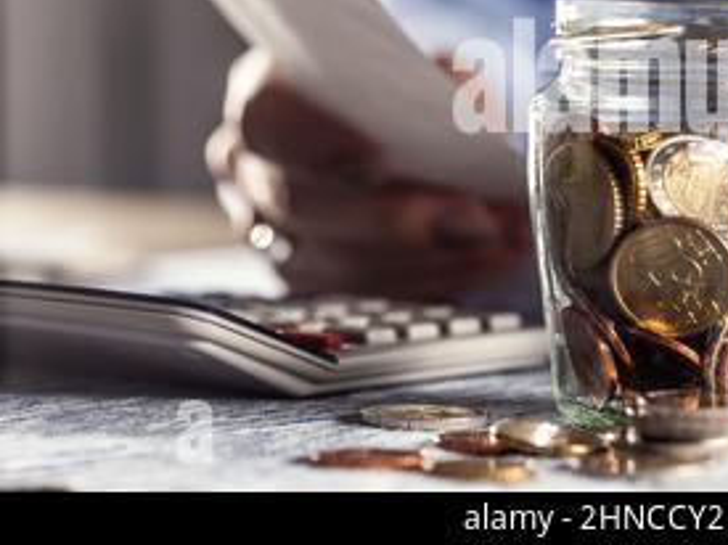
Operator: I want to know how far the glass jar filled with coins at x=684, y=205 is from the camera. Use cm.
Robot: 57.2
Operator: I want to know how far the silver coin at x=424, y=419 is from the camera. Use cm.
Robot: 57.8
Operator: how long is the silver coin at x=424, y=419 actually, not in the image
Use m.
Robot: 0.023
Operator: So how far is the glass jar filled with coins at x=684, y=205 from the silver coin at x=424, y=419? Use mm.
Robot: 63
